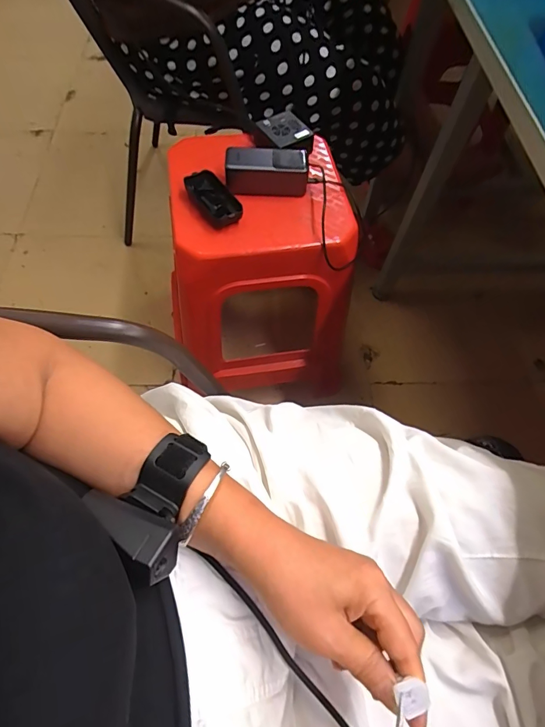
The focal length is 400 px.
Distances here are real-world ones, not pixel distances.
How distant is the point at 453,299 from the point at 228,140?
801 mm

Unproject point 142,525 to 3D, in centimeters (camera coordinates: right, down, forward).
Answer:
(-7.9, 9.8, 24.5)

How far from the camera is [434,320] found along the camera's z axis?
1168 mm

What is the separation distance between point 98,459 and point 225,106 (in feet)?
3.090

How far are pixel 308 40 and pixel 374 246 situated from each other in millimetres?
559

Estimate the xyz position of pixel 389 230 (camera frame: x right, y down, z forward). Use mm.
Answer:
(341, -387, 1182)

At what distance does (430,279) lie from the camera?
1.219 meters

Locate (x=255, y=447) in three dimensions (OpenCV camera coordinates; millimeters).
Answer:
(-16, 76, 368)

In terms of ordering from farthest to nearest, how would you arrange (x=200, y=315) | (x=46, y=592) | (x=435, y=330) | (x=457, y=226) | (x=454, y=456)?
(x=457, y=226) > (x=435, y=330) > (x=200, y=315) > (x=454, y=456) > (x=46, y=592)

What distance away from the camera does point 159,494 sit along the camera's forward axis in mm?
269

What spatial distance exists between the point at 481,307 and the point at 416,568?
1.088 meters

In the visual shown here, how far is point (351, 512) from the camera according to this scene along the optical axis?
1.131ft

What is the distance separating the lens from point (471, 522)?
331 millimetres

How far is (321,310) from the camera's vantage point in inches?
29.71

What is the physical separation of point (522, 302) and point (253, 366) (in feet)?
2.914

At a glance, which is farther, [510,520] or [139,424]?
[510,520]

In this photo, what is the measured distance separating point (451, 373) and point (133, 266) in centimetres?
101.6

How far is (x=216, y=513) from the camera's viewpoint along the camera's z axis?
26.2 centimetres

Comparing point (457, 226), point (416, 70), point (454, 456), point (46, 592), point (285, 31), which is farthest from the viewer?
point (457, 226)

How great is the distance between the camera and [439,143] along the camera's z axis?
777 mm

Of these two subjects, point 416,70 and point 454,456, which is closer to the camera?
point 454,456

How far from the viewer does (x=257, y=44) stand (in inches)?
33.05

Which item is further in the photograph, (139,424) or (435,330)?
(435,330)
